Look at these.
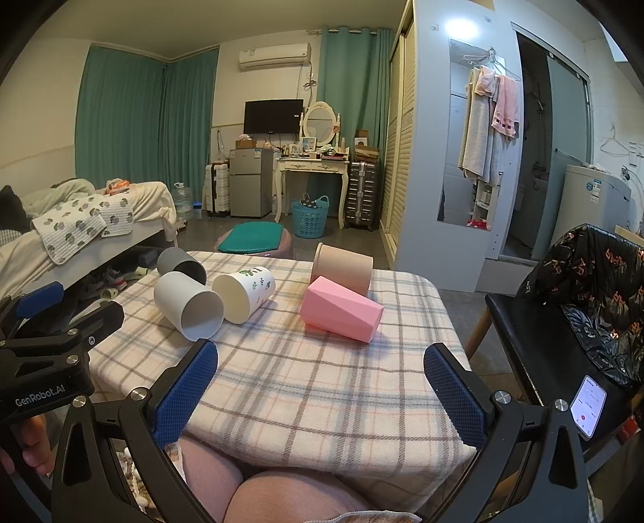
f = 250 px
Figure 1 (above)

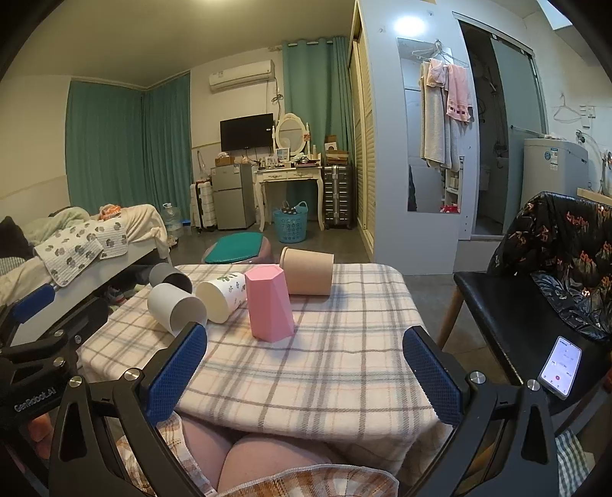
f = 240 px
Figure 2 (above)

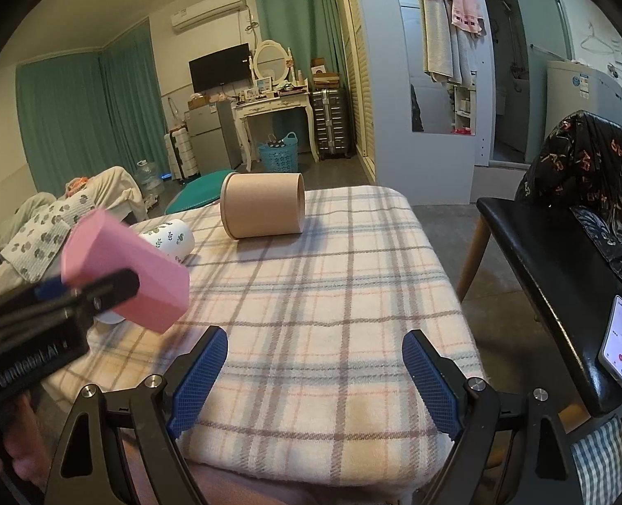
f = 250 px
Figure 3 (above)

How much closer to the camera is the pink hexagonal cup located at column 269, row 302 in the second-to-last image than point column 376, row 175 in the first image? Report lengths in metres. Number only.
2.04

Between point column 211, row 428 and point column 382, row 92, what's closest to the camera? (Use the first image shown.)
point column 211, row 428

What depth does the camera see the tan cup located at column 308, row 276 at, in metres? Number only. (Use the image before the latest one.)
0.39

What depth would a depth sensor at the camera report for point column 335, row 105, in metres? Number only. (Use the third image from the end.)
2.40

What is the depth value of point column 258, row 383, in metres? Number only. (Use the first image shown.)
0.25

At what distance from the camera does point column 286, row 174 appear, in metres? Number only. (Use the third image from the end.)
2.68

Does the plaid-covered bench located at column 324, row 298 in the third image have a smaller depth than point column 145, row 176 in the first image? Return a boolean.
true

